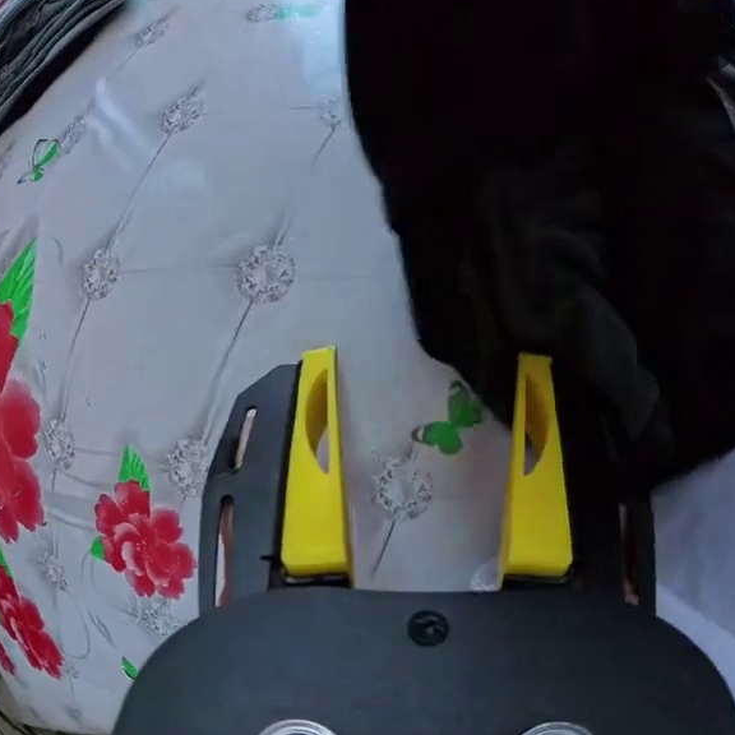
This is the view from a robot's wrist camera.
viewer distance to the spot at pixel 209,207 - 204 mm.
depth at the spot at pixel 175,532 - 200 mm.
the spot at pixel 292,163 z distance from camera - 202 mm.
